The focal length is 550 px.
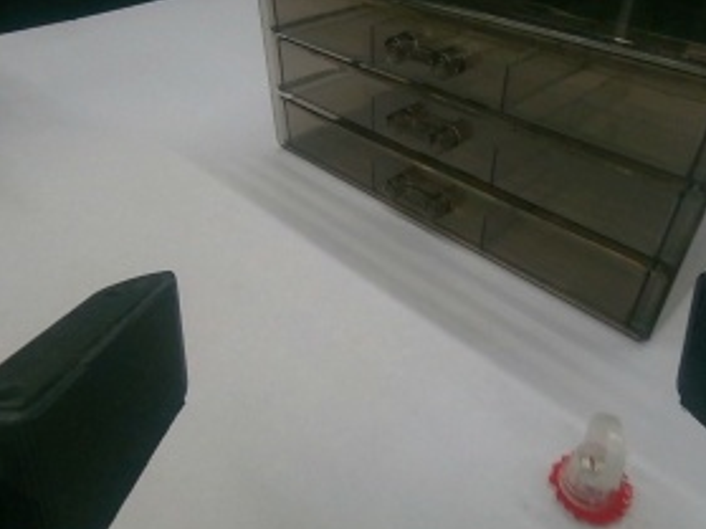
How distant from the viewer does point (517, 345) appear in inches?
8.40

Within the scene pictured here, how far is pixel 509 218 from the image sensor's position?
232 millimetres

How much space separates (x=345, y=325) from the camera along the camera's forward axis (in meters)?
0.225

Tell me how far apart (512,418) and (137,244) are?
0.190 m

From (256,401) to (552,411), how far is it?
0.105m

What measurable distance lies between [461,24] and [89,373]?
0.189 meters

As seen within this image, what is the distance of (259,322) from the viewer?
8.97 inches

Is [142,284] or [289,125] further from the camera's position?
[289,125]

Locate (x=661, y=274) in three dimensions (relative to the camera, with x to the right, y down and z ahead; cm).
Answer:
(11.0, 0.4, 19.1)

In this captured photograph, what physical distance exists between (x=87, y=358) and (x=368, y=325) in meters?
0.164

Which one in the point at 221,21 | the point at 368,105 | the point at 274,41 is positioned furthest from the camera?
the point at 221,21

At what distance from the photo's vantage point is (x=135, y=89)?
0.418 metres

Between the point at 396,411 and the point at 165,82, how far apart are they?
1.126ft

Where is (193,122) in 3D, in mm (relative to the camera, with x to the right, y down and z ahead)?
(-107, -96, 373)

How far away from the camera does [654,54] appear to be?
0.530 ft

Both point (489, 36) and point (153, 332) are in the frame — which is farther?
point (489, 36)

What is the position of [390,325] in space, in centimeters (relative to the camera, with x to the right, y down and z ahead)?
(1.6, 2.5, 22.4)

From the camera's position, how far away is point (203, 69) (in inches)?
17.64

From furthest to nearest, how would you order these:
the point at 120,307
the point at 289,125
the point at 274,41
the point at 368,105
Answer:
the point at 289,125 → the point at 274,41 → the point at 368,105 → the point at 120,307

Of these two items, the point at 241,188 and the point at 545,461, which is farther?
the point at 241,188

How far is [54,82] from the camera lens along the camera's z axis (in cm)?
43.2

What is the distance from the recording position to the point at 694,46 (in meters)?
0.245

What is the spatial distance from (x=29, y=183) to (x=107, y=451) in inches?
11.77
